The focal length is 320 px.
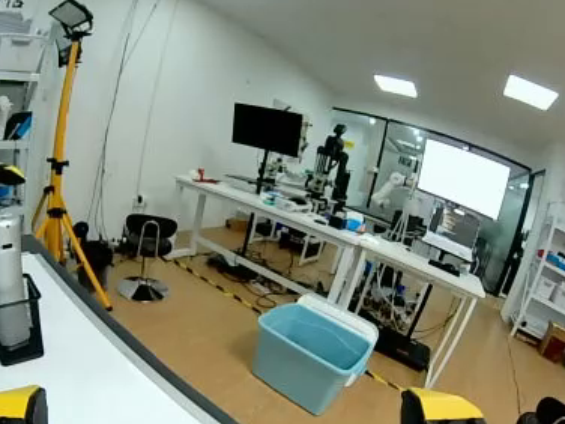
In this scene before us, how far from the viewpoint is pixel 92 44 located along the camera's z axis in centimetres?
199.7

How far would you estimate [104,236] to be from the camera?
8.489 feet

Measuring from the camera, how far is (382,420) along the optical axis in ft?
4.414

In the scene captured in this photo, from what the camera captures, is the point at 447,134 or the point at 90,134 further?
the point at 447,134

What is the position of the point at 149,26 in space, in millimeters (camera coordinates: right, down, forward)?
(-1118, -1783, 2398)

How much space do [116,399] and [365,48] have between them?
4.038 meters

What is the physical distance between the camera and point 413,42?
283.5cm

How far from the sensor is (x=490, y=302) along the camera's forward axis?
4.115 metres

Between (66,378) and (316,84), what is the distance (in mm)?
5544

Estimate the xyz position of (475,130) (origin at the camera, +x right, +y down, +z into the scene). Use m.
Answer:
(3.376, -1.500, 4.625)

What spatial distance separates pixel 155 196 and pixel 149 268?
900 millimetres

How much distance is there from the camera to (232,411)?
1205 millimetres

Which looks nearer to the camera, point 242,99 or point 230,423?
point 230,423

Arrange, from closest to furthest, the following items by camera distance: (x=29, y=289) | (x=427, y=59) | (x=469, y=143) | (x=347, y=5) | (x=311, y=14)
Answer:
(x=29, y=289)
(x=347, y=5)
(x=311, y=14)
(x=427, y=59)
(x=469, y=143)

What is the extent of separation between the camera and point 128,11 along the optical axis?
2162 millimetres

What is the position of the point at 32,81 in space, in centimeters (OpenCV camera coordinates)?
(-152.2, -92.3, 143.9)

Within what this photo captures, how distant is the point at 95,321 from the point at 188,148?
3021 millimetres

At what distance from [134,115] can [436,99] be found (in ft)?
13.622

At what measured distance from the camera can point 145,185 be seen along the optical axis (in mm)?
2867

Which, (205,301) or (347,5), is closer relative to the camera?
(205,301)

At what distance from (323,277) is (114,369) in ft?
10.041

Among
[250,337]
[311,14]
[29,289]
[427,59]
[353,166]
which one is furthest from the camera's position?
[353,166]

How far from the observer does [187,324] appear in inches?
70.80
